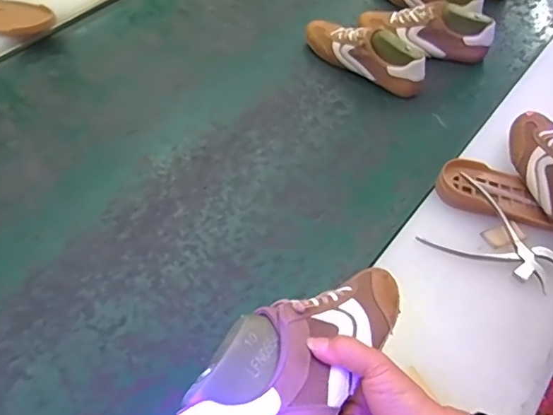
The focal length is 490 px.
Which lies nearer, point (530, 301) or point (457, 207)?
point (530, 301)

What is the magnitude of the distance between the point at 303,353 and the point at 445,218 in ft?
1.33

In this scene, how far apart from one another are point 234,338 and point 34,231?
0.52m

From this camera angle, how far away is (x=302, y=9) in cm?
115.4

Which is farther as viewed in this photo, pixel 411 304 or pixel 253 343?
pixel 411 304

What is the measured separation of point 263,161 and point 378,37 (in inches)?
13.19

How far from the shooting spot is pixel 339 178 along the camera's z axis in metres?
0.84

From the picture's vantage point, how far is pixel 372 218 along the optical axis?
78.1 centimetres

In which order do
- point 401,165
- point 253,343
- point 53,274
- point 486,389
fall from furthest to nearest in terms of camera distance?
point 401,165
point 53,274
point 486,389
point 253,343

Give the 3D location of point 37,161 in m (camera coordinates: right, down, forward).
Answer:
(-0.408, -0.080, 0.853)

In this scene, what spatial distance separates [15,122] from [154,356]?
536 millimetres

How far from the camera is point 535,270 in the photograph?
2.130 feet

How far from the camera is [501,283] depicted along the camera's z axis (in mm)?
651

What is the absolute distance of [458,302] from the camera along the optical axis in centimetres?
64.7

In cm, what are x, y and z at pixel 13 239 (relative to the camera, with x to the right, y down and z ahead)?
(-40.0, 4.7, 76.5)

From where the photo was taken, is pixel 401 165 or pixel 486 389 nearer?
pixel 486 389

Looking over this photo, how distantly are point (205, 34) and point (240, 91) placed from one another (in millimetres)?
197

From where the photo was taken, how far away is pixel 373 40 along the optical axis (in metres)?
0.92

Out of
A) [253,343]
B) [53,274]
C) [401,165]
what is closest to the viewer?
[253,343]

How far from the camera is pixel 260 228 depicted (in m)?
0.78

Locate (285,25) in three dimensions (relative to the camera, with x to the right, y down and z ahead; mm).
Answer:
(23, -420, 1109)

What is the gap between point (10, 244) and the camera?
760mm

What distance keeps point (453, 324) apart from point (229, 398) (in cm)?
37.9
